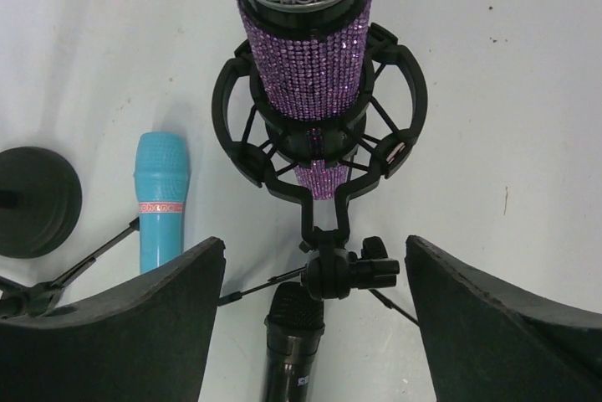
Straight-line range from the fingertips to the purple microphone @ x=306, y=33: 8.1 cm.
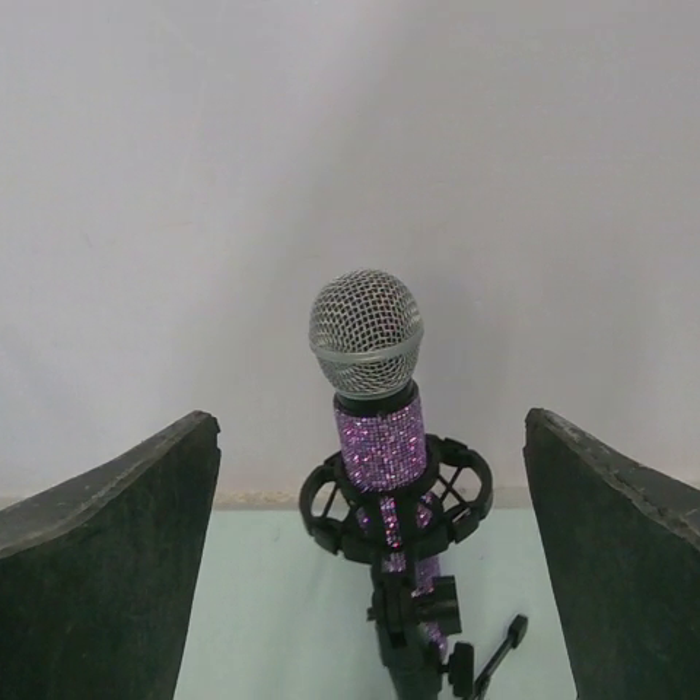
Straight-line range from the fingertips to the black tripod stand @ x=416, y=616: 13.0 cm.
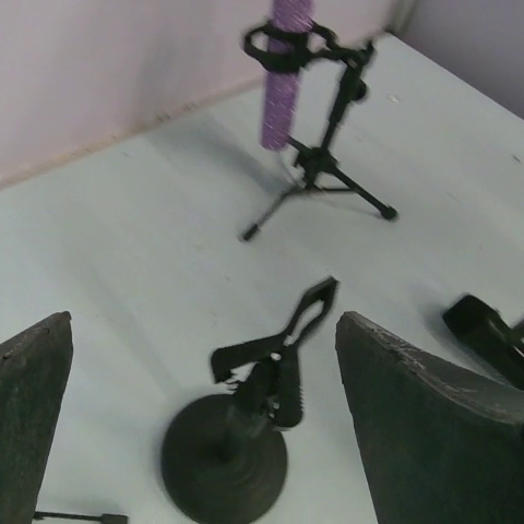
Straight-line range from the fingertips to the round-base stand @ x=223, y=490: 28.5 cm.
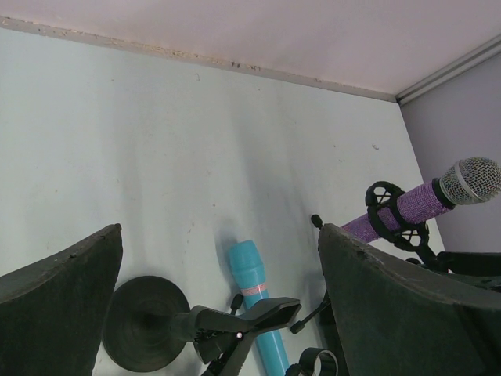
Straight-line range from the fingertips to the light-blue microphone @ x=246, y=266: 32.3 cm.
